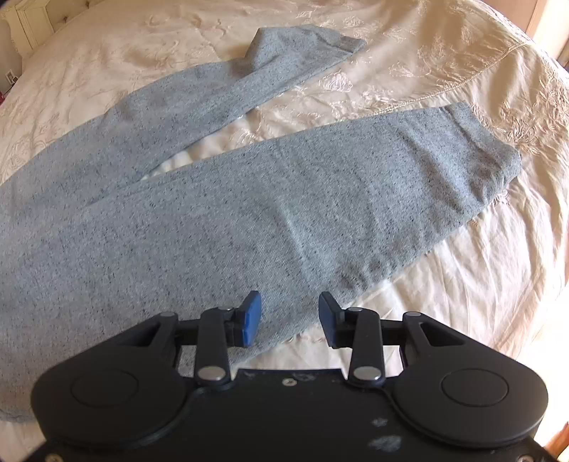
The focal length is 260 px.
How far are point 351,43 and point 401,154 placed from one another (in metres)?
0.298

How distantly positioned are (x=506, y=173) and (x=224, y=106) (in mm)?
344

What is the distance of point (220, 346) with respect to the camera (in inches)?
2.60

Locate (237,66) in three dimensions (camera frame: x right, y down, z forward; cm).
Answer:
(-7.7, -24.0, 32.1)

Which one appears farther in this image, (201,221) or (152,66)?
(152,66)

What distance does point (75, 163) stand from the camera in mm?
236

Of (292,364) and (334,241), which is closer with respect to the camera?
(292,364)

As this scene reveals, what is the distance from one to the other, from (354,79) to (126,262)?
1.159 feet

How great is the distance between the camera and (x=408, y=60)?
370 mm

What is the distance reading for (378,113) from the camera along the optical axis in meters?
0.272

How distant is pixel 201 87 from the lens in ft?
0.953

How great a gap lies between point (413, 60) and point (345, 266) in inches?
16.66

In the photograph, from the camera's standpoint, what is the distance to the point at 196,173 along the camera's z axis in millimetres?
230

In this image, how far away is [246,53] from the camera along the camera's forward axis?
1.110 ft

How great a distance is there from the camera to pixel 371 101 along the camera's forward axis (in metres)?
0.285

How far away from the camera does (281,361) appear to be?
167mm

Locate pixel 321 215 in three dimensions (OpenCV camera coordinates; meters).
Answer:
(0.025, -0.012, 0.213)

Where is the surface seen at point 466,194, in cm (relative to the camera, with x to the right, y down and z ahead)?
(17.8, -3.7, 22.1)

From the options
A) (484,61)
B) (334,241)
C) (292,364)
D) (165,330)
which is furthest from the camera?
(484,61)

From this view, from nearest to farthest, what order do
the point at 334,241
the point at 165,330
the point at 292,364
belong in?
the point at 165,330 < the point at 292,364 < the point at 334,241

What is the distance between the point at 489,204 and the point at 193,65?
469 millimetres

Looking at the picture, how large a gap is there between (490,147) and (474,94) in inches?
5.31

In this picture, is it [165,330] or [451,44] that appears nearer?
[165,330]
